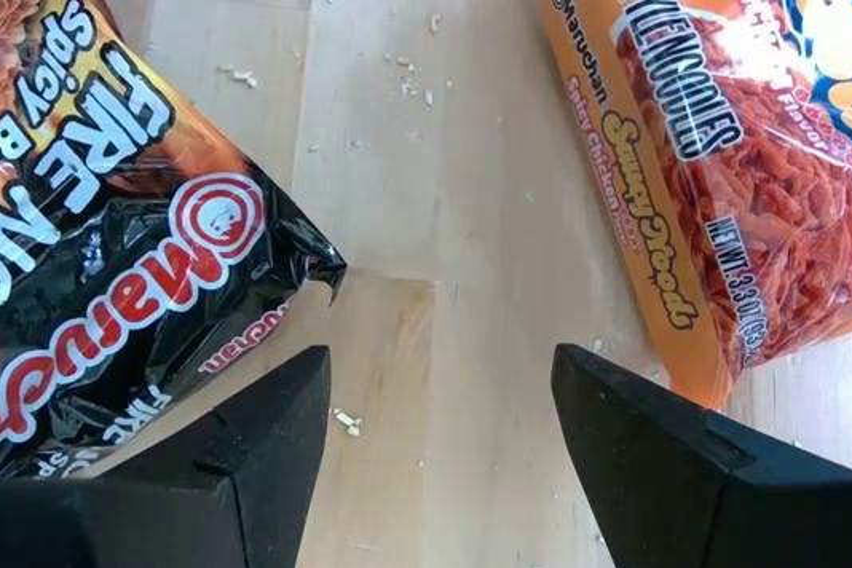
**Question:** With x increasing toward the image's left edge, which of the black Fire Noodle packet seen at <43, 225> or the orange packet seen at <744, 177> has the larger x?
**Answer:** The black Fire Noodle packet.

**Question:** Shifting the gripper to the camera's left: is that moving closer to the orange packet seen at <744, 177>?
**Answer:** No.

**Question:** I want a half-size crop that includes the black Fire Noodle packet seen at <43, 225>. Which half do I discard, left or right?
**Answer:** Right.

